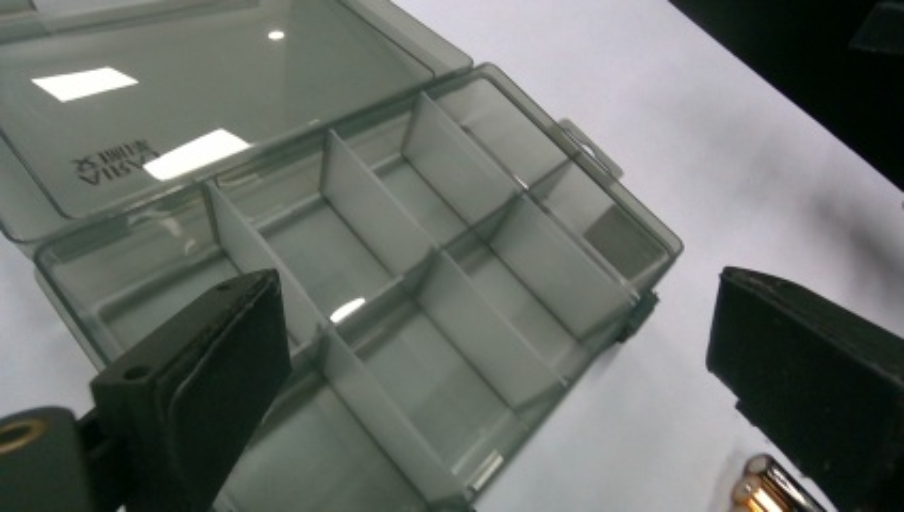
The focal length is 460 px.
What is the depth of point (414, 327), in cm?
18.9
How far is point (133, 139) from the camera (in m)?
0.19
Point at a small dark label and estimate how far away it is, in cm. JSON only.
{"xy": [107, 165], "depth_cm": 17.3}
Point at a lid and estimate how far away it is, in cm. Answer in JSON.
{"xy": [141, 97], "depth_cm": 20.3}
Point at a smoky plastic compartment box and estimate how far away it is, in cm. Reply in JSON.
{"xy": [244, 137], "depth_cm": 20.8}
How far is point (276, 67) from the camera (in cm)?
23.6
